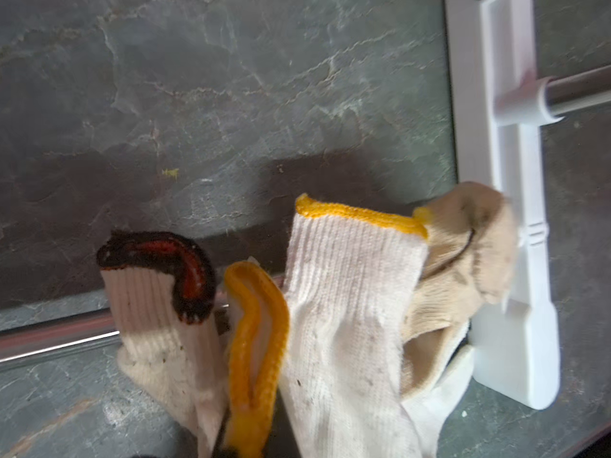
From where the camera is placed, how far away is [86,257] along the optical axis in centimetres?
15.8

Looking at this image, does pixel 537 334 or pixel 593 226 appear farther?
pixel 593 226

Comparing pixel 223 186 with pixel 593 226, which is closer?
pixel 223 186

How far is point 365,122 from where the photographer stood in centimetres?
23.3

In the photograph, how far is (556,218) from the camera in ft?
1.085

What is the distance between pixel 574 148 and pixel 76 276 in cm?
41.4

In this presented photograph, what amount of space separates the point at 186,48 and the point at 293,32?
70 mm

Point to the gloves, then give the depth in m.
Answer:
[345, 329], 0.164 m

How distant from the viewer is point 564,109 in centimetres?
21.3

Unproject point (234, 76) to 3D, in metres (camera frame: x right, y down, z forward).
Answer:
(-0.043, -0.087, 0.190)

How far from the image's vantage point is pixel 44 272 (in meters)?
0.150

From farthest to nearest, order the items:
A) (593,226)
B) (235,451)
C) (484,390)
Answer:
(593,226) > (484,390) > (235,451)

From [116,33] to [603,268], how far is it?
45.5cm

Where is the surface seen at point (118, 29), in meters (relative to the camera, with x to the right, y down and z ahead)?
(-0.102, -0.102, 0.159)

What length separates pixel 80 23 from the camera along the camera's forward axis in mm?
151

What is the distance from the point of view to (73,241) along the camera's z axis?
0.508 ft

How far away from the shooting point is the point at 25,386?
0.149 m

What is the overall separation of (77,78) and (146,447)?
0.195 meters
